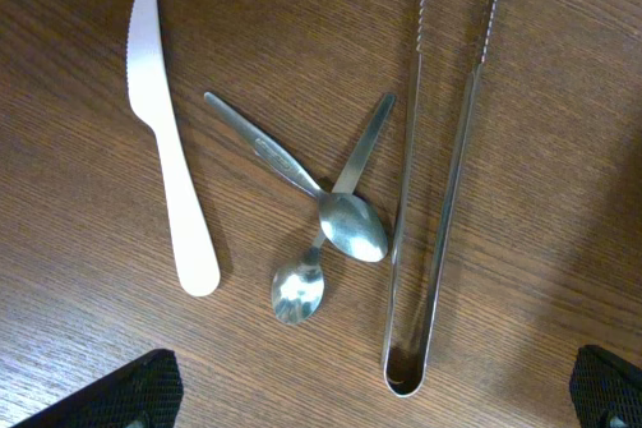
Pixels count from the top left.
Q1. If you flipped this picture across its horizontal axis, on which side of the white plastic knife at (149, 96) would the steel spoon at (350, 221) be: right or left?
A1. Right.

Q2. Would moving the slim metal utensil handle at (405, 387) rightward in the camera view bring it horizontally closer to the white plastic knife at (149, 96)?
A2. No.

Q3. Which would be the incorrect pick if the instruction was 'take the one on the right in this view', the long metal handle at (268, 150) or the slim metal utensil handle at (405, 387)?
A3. The long metal handle.

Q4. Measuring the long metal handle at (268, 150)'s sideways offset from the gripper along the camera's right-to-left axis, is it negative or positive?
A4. Positive.

